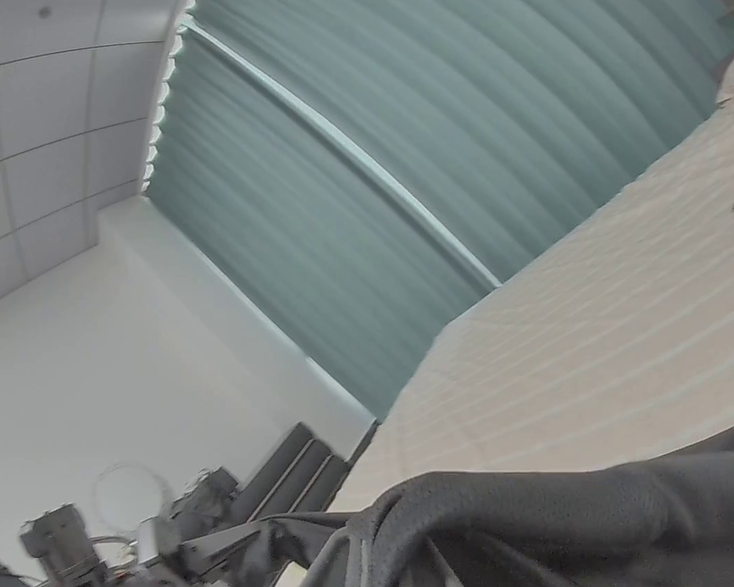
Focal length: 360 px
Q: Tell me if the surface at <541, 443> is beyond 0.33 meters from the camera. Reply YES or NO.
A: YES
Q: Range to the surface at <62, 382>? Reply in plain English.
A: Close to 2.09 meters.
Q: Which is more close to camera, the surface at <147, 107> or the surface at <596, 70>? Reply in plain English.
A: Closer: the surface at <596, 70>
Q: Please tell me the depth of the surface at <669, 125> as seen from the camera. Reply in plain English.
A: Looks like 1.17 meters.
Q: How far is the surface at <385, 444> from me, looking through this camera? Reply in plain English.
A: Around 1.07 meters.
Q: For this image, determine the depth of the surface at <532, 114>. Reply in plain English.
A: Close to 1.44 meters.
